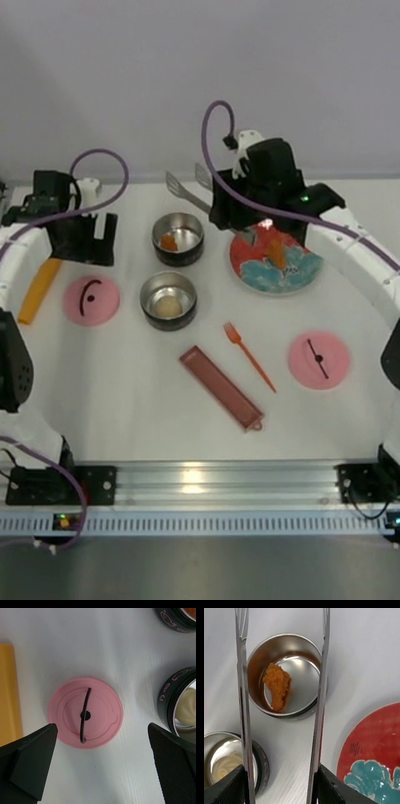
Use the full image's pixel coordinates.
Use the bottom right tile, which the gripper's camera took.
Question: Check: the red-and-blue plate near 380,746 lies to the left of the end effector? Return a boolean.
Answer: False

Question: After a 0.09 metres push forward along its pointing axis, is the end effector still shy of the red-and-blue plate near 380,746? Return a boolean.
Answer: True

